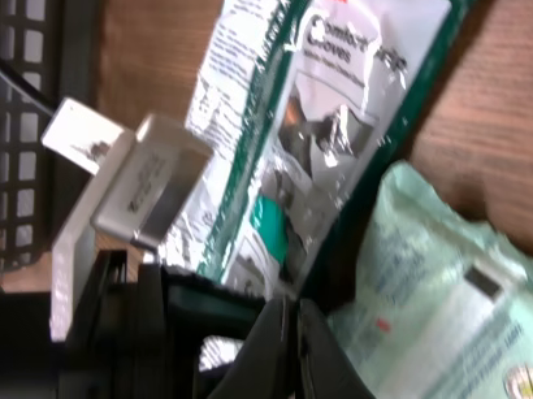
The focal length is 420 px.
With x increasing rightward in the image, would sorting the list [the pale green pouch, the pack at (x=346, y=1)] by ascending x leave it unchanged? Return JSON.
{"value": "no"}
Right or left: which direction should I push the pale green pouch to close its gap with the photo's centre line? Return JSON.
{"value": "left"}
